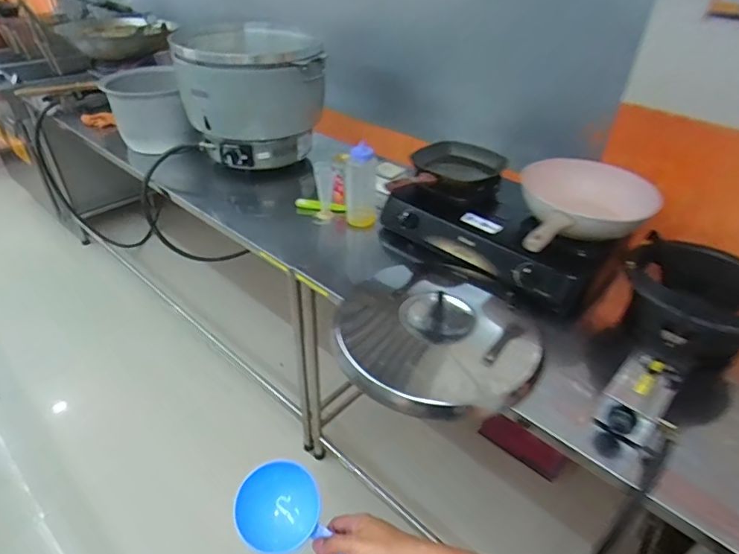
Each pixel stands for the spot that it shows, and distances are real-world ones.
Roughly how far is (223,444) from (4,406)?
83.4 centimetres

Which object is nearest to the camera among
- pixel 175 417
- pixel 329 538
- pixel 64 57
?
pixel 329 538

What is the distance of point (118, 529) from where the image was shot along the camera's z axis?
156.4 cm

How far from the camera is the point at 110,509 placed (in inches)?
63.54

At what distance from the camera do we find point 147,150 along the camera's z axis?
1.726 metres

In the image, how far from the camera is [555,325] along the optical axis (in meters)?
1.120

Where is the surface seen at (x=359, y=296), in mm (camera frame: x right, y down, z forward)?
(-33, 64, 1520)

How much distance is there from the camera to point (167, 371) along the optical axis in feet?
6.332

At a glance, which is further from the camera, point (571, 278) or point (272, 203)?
point (272, 203)

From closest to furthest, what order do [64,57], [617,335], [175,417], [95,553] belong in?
[617,335], [95,553], [175,417], [64,57]

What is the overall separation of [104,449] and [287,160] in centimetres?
128.8

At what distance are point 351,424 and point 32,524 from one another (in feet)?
3.594

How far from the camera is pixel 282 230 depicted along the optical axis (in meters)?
1.610

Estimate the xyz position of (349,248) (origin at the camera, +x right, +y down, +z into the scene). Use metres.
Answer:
(-0.063, -0.088, 1.431)

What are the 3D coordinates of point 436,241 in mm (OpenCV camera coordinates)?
(177, -93, 1225)

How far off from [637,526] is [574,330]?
26.87 inches

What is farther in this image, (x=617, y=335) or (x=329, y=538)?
(x=617, y=335)

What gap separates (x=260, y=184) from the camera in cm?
162.7

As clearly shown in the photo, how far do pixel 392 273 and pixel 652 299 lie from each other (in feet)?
2.209

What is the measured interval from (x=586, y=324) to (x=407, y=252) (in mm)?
490

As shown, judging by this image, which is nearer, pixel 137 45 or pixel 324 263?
pixel 324 263

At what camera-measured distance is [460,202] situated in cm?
119.6

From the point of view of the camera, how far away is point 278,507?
1.809 ft
